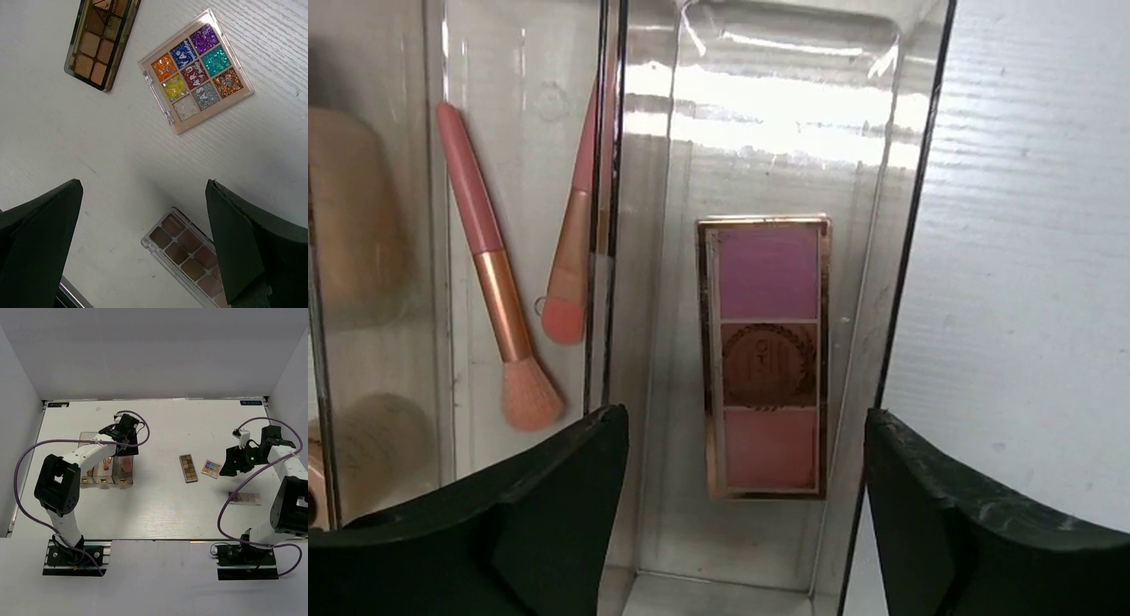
How far left or right should I steer the arm to line up with the pink palette at column 765, row 357?
0.005 m right, roughly.
How far away from the viewer does the pink palette at column 765, row 357 sit?
Looks like 0.210 m.
